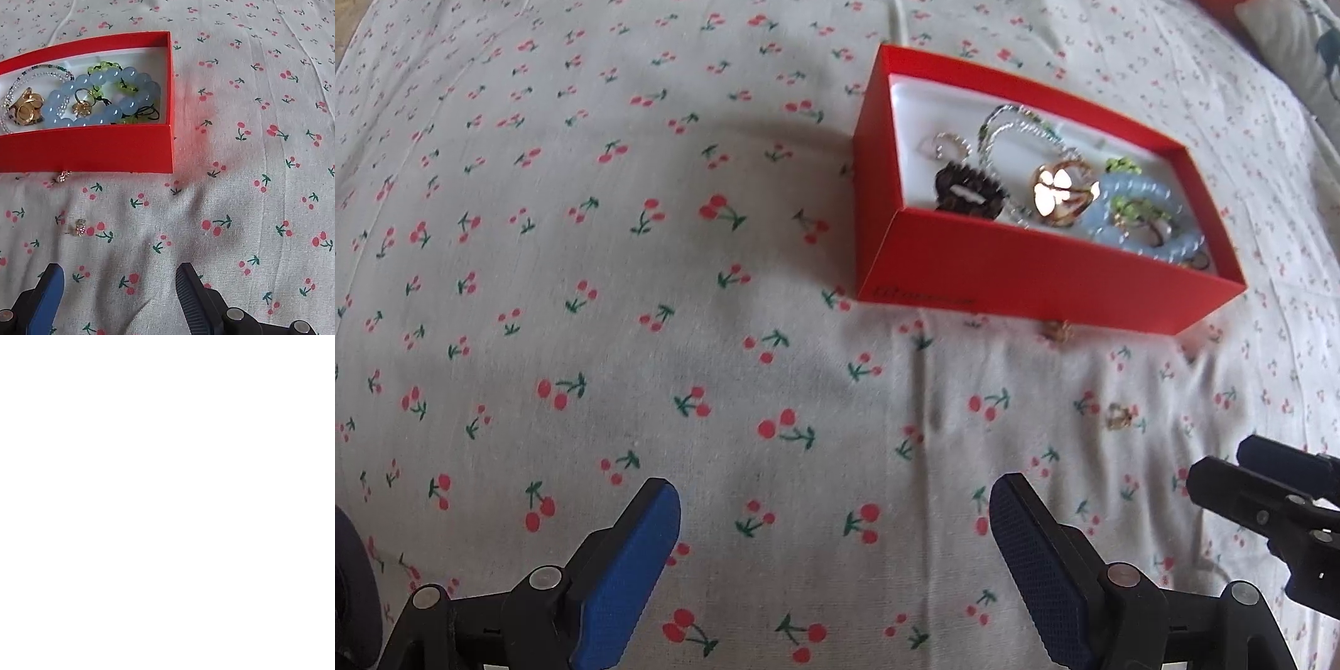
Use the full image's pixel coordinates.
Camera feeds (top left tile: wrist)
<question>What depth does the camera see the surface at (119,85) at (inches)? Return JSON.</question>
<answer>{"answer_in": 6.4}</answer>
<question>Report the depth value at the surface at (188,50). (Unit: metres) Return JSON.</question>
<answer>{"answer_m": 0.222}</answer>
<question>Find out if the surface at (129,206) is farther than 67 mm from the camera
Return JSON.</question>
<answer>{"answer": true}</answer>
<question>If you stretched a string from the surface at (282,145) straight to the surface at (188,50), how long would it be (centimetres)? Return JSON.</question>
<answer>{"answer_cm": 12.9}</answer>
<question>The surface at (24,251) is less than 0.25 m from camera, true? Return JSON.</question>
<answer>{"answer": true}</answer>
